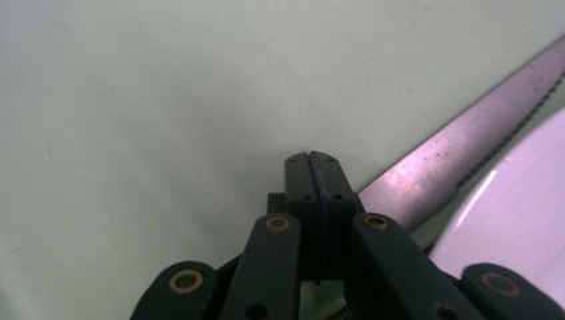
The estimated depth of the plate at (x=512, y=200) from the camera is 72 mm.
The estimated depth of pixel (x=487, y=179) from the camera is 72 mm.
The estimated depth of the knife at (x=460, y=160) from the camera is 101 mm.
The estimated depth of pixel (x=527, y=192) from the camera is 71 mm.
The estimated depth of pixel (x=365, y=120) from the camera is 107 mm.
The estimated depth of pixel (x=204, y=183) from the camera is 117 mm.
